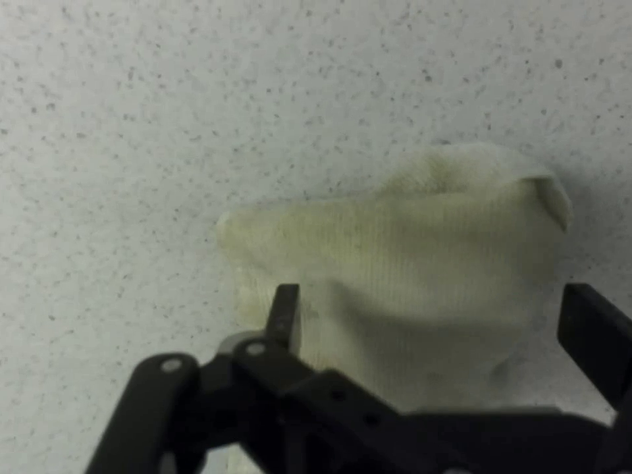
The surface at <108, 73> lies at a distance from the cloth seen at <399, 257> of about 123 millimeters.
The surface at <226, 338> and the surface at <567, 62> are 179 millimeters apart.
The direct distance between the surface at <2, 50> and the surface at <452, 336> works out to 191 millimeters.
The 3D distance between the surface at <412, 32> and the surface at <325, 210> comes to 71 millimeters.
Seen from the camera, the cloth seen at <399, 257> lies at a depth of 170 millimeters.
